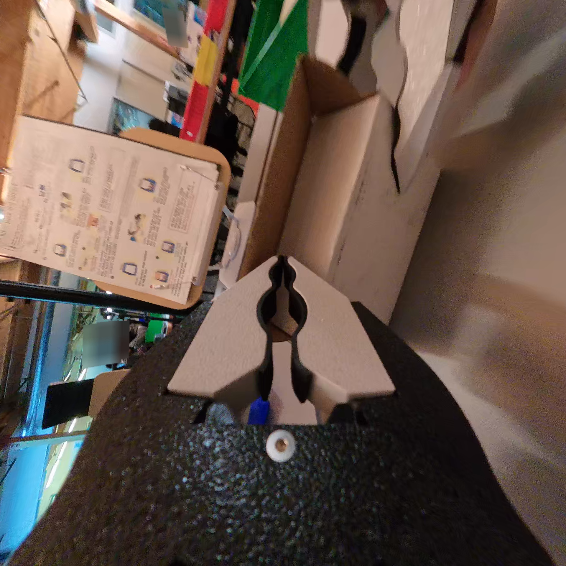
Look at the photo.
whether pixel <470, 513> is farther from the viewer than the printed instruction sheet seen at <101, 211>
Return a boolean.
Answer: False
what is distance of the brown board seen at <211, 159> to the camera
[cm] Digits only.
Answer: 48
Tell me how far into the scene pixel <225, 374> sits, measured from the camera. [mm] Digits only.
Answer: 68
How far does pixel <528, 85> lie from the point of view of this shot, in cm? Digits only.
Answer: 16
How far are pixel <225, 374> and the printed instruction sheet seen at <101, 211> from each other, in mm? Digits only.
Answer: 573
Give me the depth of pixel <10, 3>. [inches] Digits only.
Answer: 135
